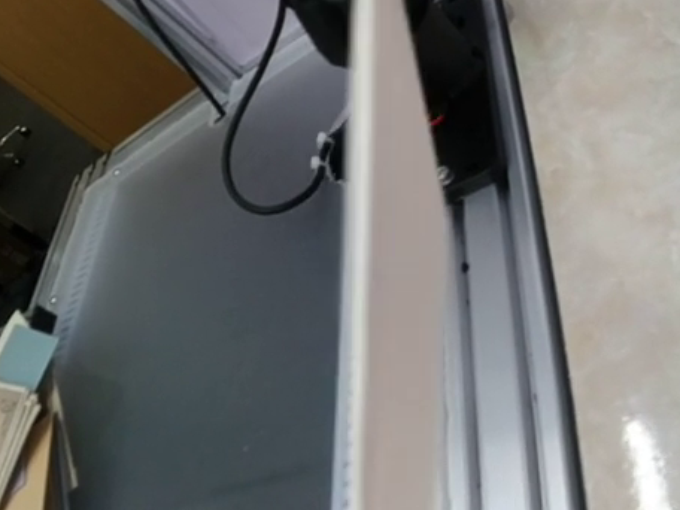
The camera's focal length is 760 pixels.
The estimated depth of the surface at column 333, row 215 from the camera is fifty-two centimetres.
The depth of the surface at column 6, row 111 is four hundred thirty-seven centimetres.
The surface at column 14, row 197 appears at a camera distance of three hundred seventy-eight centimetres.
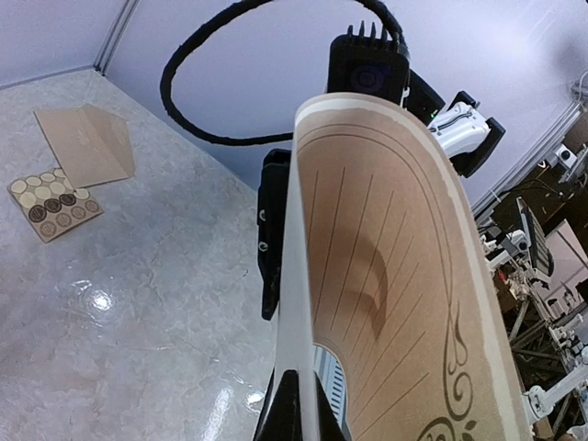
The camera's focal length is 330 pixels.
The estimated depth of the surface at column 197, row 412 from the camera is thirty-two centimetres.
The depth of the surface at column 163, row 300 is forty centimetres.
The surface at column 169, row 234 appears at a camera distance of forty-nine centimetres.
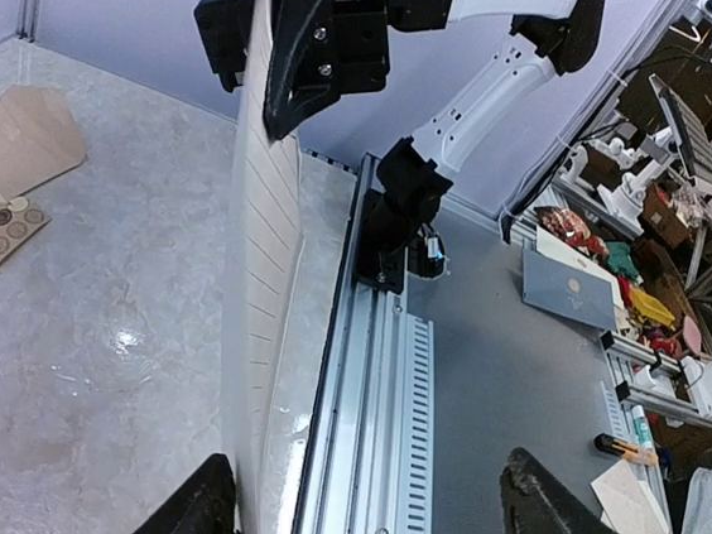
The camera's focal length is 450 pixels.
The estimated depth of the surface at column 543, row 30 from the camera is forty-one centimetres.
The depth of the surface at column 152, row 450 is thirty-two centimetres.
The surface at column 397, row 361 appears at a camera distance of fifty centimetres.
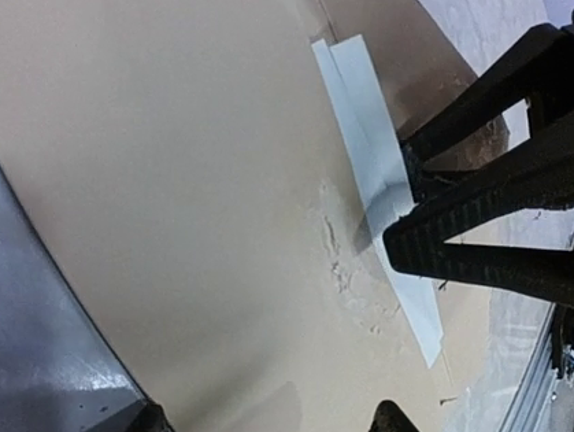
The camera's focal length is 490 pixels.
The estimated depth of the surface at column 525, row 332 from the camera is thirty-two centimetres.
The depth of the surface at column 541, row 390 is thirty-seven centimetres.
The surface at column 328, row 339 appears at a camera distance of fourteen centimetres.
